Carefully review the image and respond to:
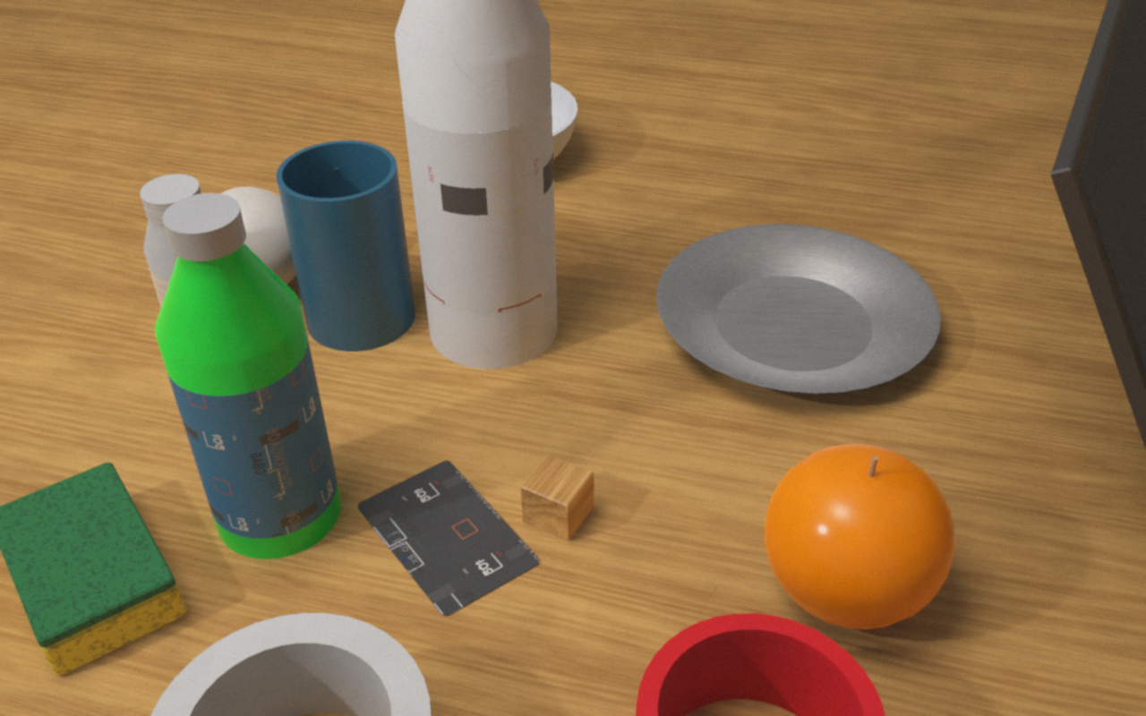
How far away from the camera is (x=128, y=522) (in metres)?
0.520

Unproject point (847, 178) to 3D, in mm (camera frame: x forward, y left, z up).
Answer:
(800, -195, 127)

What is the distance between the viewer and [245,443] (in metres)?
0.488

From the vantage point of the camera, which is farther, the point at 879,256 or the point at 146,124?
the point at 146,124

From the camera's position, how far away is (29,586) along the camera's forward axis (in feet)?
1.612

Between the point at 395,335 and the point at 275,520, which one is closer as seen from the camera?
the point at 275,520

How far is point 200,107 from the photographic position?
2.931ft

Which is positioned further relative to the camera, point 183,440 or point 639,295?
point 639,295

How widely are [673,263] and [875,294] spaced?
0.122 m

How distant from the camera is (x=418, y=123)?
0.556m

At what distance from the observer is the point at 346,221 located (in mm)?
600

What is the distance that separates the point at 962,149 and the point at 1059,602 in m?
0.418

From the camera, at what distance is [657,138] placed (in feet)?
2.781

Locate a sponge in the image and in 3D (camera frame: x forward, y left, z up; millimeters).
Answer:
(86, 567), at (499, 215, -93)

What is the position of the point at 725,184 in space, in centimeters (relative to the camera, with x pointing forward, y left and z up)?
(79.5, -10.8, 12.2)

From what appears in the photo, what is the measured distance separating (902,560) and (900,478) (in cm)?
3.6

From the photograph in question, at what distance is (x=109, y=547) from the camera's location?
508 millimetres

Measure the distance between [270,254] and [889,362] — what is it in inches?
14.14

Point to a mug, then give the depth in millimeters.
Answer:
[348,243], 609 millimeters
